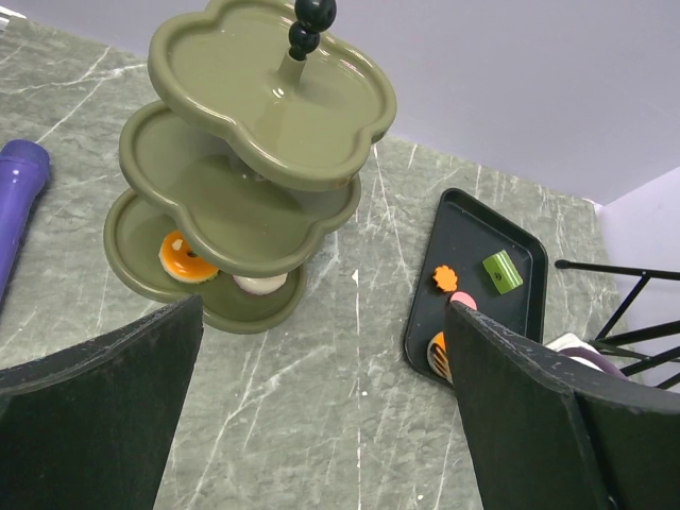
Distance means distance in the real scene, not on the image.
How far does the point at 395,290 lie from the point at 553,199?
0.48 m

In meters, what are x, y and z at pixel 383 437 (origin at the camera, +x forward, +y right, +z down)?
(0.525, 0.056, 0.228)

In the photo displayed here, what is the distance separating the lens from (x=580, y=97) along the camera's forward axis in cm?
67.7

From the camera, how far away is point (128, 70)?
58.1cm

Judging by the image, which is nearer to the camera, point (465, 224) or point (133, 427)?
point (133, 427)

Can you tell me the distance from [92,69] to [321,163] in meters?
0.45

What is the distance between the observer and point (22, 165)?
434 mm

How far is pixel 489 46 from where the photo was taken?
59.5 centimetres

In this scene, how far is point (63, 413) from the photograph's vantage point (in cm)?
7.5

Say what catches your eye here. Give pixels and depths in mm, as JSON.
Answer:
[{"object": "orange pastry", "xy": [181, 255], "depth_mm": 475}]

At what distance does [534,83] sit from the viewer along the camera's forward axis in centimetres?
65.4

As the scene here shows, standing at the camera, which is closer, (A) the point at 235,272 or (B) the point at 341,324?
(A) the point at 235,272

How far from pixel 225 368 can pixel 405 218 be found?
1.212 feet

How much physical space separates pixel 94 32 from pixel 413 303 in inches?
23.34

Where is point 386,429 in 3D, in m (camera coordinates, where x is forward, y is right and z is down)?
(0.530, 0.061, 0.220)

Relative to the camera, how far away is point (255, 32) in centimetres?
35.1

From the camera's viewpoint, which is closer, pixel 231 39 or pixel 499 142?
pixel 231 39

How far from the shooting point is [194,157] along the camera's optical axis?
0.41 metres
